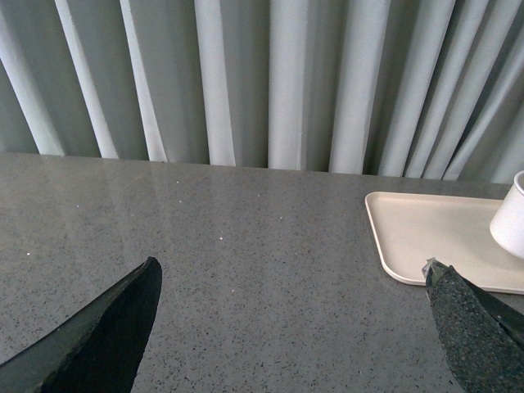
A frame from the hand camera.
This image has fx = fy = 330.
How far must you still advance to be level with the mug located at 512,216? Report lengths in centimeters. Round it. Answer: 24
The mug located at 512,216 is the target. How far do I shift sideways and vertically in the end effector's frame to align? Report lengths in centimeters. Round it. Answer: right 29 / down 14
